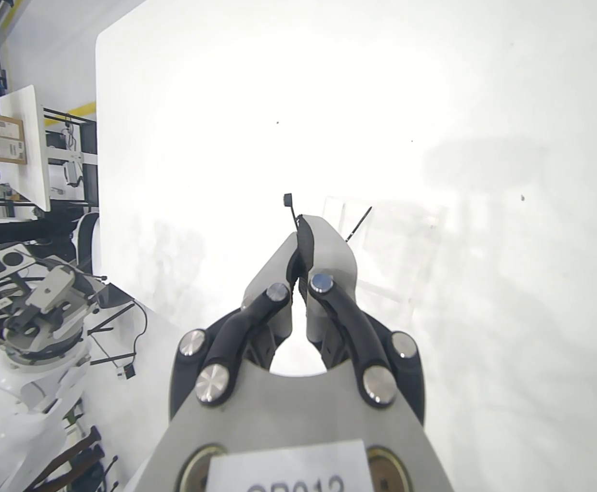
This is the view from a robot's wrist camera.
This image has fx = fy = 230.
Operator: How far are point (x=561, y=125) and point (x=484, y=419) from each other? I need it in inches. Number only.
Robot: 9.3
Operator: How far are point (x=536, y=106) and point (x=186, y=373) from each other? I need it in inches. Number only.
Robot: 10.1
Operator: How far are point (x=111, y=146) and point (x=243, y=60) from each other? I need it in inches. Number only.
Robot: 16.5
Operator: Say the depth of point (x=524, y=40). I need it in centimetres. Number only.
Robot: 13.9
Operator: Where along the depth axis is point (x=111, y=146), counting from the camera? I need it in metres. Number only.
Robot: 0.489
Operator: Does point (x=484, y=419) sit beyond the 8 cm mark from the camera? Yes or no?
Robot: Yes.
